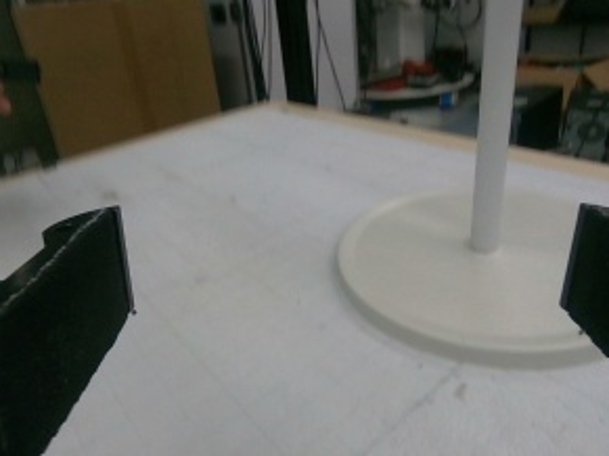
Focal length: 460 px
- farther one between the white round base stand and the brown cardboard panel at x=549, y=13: The brown cardboard panel
